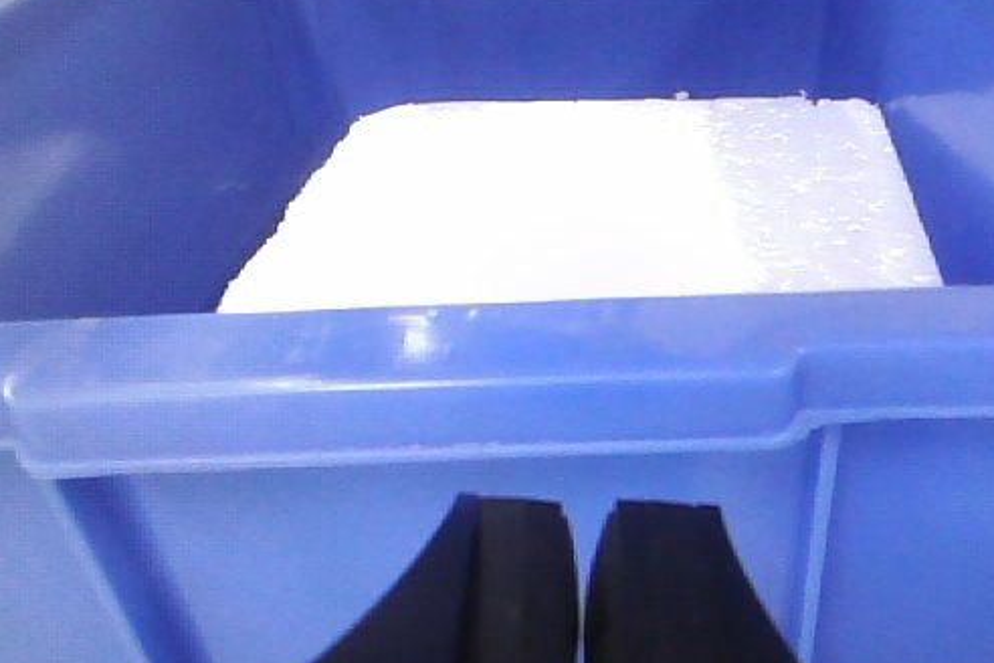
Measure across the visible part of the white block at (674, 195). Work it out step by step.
Real span ≈ 24.4 cm
Endpoints: (288, 210), (906, 187)
Span in the image = sqrt((906 - 288)^2 + (210 - 187)^2) = 618 px
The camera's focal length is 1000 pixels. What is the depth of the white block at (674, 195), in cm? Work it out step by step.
Distance from the camera = focal length * real span / span in the image = 1000 * 24.4 / 618 = 39.5 cm
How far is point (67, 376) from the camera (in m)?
0.15
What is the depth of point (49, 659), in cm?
21.4
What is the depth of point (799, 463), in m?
0.17
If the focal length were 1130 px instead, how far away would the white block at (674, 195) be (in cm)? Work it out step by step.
Distance from the camera = focal length * real span / span in the image = 1130 * 24.4 / 618 = 44.6 cm
